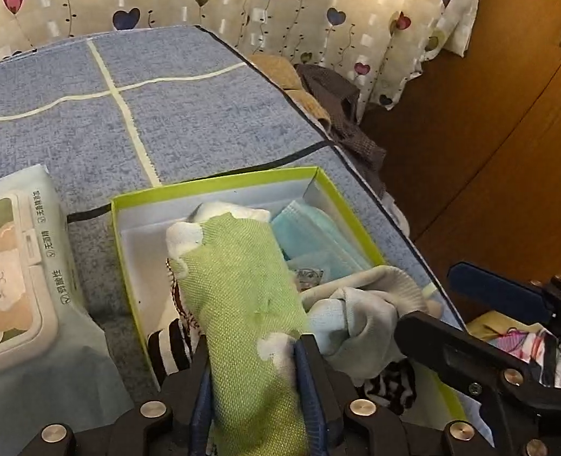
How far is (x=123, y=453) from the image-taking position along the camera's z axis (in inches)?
2.09

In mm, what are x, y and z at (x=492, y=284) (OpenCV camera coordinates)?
(106, 25, 139)

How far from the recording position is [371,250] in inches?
8.36

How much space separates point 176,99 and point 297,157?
0.135 metres

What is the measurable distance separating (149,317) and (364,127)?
988 millimetres

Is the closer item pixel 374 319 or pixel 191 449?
pixel 191 449

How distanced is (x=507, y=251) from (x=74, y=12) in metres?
1.096

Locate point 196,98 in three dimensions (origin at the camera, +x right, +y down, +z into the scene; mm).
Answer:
(-82, -132, 311)

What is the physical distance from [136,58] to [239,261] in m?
0.346

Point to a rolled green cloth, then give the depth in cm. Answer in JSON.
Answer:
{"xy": [251, 331], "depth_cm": 10.4}

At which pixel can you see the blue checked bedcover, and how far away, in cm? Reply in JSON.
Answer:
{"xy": [40, 114], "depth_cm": 24.3}

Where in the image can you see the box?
[126, 244]

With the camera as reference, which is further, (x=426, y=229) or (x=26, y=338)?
(x=426, y=229)

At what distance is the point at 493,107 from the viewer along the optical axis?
0.689 meters

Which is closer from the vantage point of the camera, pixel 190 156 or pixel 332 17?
pixel 190 156

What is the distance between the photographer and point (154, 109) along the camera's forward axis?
0.285m

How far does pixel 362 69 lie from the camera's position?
78.4 centimetres

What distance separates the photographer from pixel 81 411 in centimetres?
9.4

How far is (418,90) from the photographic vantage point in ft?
2.721

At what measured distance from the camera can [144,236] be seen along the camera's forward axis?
19.7 cm
